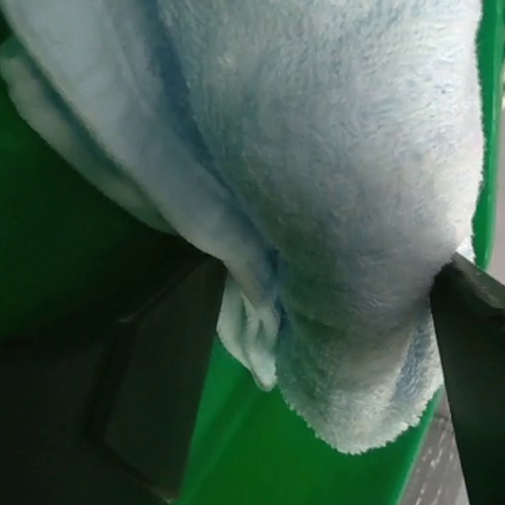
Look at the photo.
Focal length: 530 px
1. The light blue towel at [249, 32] sits on which side of the fingers, left or right?
left
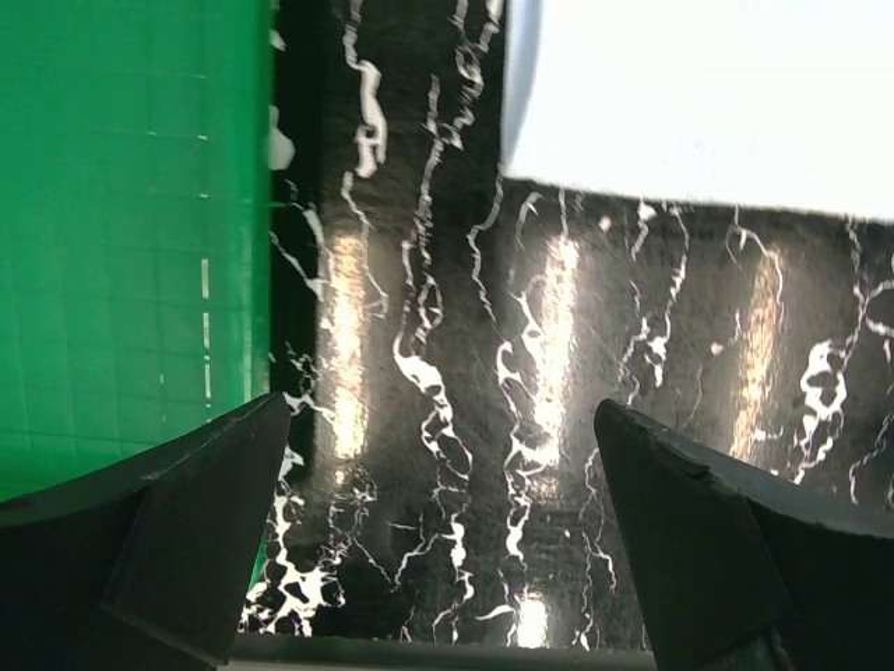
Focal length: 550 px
2. The green tray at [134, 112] sits on which side of the fingers, left or right?
left
